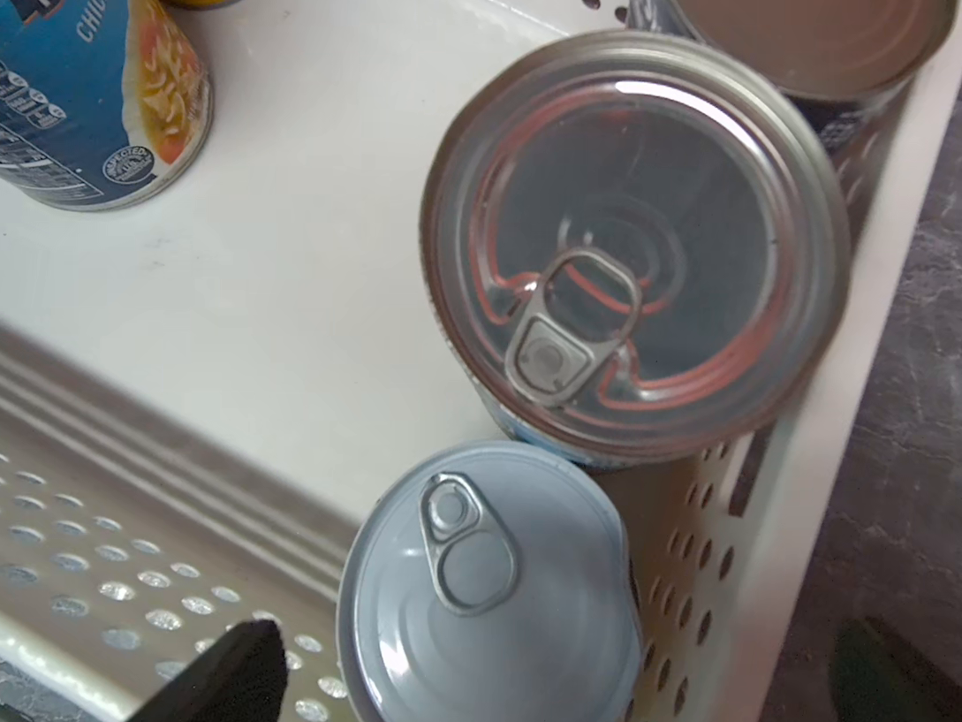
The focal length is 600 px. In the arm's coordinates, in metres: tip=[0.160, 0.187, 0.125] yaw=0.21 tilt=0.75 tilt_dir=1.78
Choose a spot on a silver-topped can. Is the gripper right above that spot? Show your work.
Silver-topped can: at (632, 220)
Where the gripper would land: (551, 605)
Offset right in the image ≈ 0.016 m
Offset up in the image ≈ 0.075 m
Image right, in the arm's axes = (cos(yaw), sin(yaw)) = (cos(0.21), sin(0.21)) = (0.978, 0.208)
Image up, in the arm's axes = (-sin(yaw), cos(yaw)) = (-0.208, 0.978)
Move = offset right * image right + offset up * image up = 0.016 * (0.978, 0.208) + 0.075 * (-0.208, 0.978) = (0.000, 0.077) m
Target = tip + move = (0.160, 0.187) + (0.000, 0.077) = (0.160, 0.264) m
Length of the move = sqrt(0.000^2 + 0.077^2) = 0.077 m
Lined up (within 0.02 m)? 0.077 >= 0.02, so no
